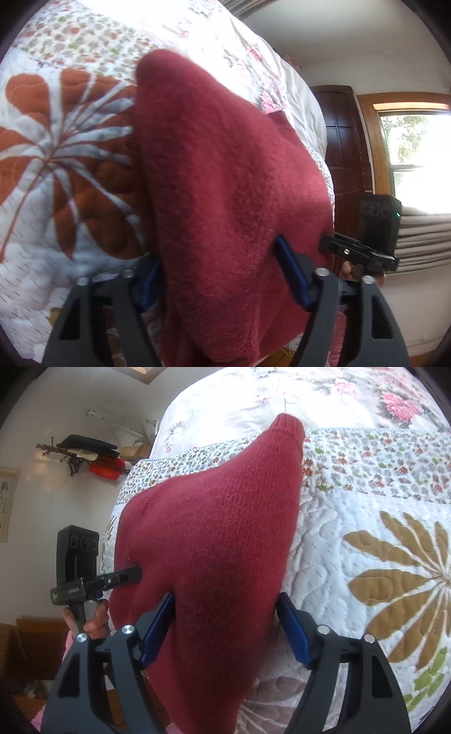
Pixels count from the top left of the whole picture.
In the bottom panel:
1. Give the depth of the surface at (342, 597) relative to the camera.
Around 0.098 meters.
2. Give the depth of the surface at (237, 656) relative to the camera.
Around 0.093 meters.
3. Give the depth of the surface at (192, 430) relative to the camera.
Around 0.729 meters.
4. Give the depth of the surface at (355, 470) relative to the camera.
Around 0.156 meters.
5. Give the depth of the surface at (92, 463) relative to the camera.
Around 1.344 meters.
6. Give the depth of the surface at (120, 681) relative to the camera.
Around 0.041 meters.
